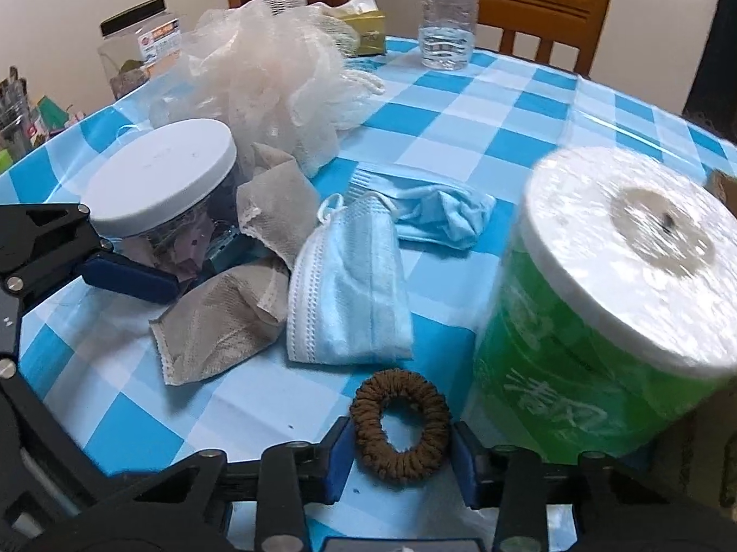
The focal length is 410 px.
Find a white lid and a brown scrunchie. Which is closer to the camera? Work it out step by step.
White lid: at (171, 167), depth ≈ 17.1 cm
Brown scrunchie: at (415, 464), depth ≈ 15.0 cm
Comparison: 15.0 < 17.1
Closer to the camera: brown scrunchie
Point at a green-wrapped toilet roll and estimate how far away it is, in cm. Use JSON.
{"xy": [632, 297], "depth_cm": 9.0}
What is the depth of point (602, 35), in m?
1.281
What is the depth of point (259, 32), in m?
0.187
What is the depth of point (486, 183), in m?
0.270
